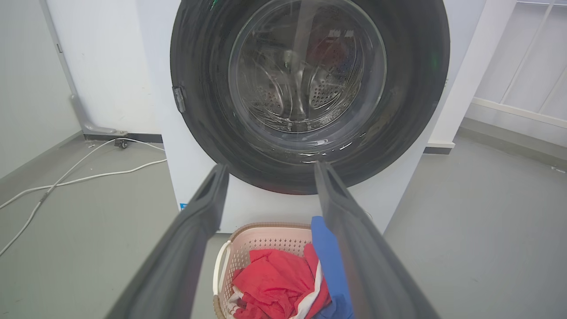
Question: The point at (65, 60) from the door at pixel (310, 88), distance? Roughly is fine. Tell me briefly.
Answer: About 115 cm, straight-line.

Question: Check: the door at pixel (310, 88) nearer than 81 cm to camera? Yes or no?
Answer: yes

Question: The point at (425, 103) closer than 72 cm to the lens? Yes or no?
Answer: yes

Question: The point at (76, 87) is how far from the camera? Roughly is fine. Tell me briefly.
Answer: Its depth is about 99 cm.

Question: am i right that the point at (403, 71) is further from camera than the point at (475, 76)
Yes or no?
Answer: no

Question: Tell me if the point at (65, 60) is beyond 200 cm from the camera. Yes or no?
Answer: no

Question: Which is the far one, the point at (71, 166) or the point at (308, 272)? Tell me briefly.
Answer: The point at (71, 166) is deeper.

